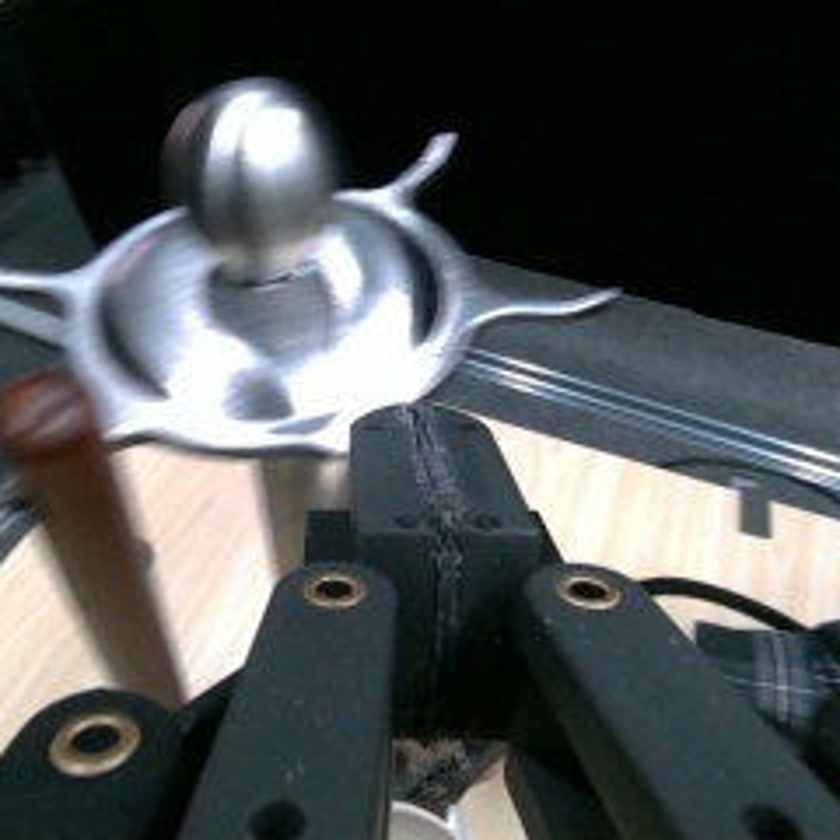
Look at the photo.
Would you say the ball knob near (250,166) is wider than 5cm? No
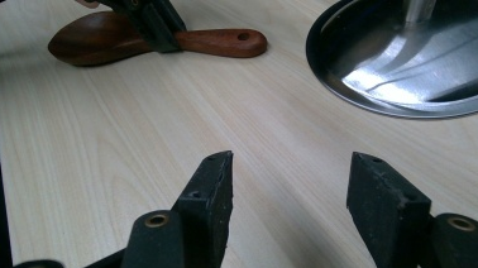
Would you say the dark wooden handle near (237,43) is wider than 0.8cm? Yes
